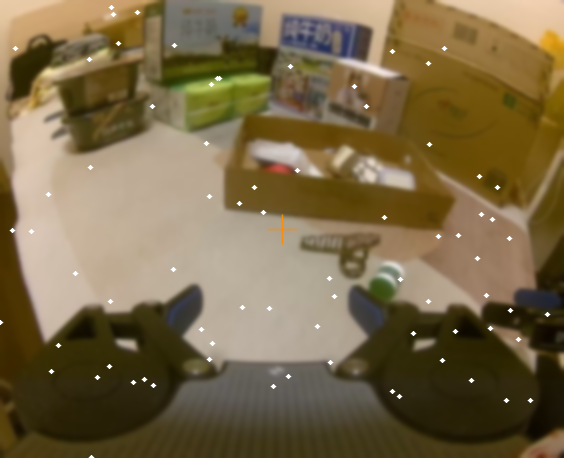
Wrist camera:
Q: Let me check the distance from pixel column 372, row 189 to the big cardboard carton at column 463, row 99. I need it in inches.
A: 14.4
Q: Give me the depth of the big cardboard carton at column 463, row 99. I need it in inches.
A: 16.8
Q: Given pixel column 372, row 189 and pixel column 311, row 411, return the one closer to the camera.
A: pixel column 311, row 411
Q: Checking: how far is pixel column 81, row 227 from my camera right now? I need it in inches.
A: 11.3
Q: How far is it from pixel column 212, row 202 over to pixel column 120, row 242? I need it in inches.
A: 5.4
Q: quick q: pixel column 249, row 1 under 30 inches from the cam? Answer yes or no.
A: no
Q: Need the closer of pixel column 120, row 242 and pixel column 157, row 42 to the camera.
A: pixel column 120, row 242
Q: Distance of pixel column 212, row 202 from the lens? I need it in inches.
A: 14.2
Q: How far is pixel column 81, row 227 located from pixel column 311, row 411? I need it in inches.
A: 14.4
